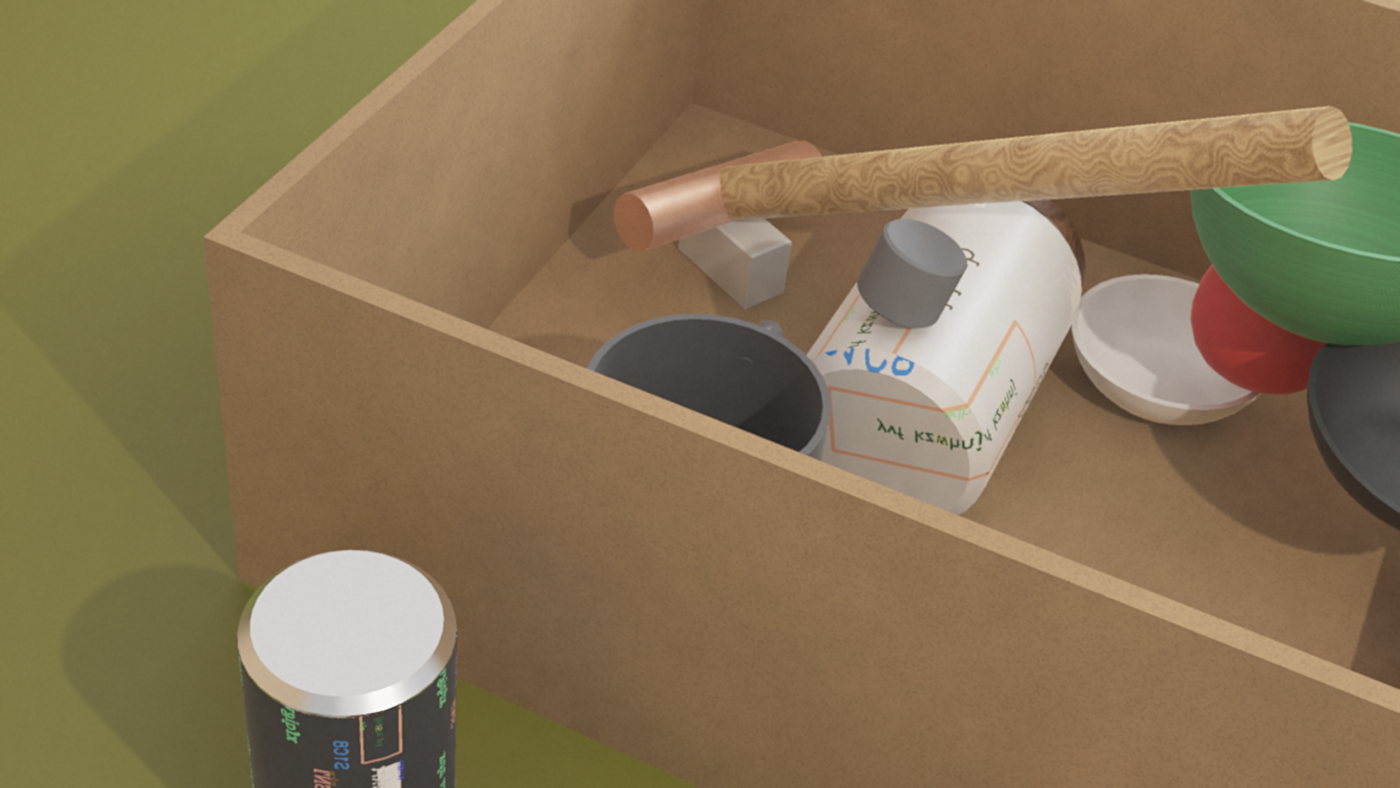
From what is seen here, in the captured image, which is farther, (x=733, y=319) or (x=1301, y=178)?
(x=733, y=319)

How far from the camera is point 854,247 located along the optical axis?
943 millimetres

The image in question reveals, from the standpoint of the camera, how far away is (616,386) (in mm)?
606

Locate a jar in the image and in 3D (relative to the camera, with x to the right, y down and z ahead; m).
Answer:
(959,366), at (0.102, -0.011, 0.755)

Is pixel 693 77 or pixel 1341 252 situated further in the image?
pixel 693 77

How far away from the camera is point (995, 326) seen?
779mm

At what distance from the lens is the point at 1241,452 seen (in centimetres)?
85.9

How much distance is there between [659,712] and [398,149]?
232mm

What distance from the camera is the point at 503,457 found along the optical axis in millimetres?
641

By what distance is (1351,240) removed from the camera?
31.68 inches

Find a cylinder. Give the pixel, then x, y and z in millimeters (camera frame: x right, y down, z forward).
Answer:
(912, 273), at (81, -46, 738)

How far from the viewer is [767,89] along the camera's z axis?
99.5cm

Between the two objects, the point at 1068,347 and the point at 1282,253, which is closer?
the point at 1282,253

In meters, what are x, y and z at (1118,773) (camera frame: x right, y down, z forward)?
(0.130, 0.118, 0.601)

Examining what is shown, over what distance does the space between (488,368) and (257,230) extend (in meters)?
0.10

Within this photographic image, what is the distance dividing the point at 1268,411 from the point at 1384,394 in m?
0.10

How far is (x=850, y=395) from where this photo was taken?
76.4 cm

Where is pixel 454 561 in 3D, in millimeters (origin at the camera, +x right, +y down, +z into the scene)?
(-87, 60, 687)

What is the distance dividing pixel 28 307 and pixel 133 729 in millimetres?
246
